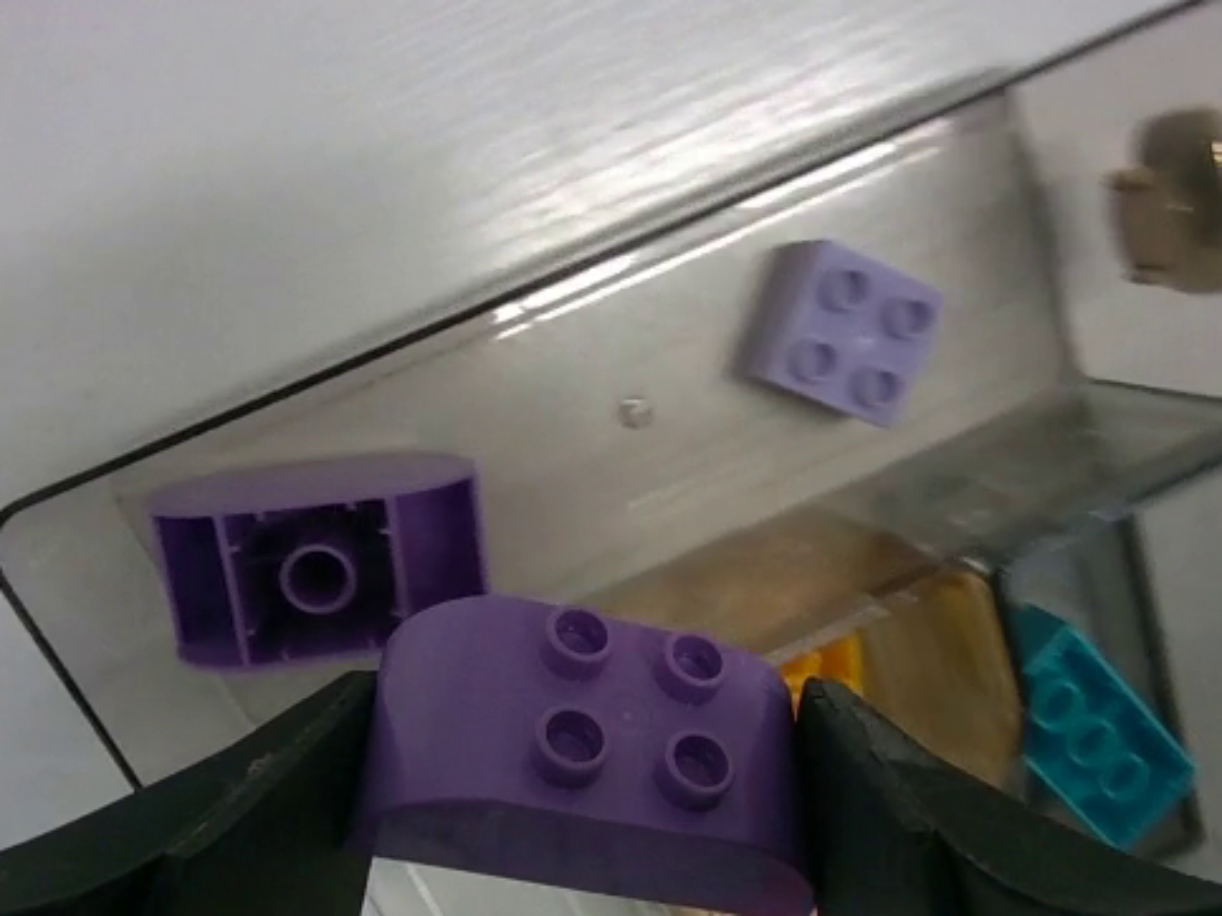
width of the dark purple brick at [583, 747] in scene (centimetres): 3.4
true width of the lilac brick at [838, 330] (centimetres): 3.9
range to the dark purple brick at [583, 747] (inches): 4.6
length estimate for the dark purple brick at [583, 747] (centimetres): 5.3
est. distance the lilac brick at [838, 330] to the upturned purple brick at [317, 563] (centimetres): 11.7
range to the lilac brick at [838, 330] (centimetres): 20.9
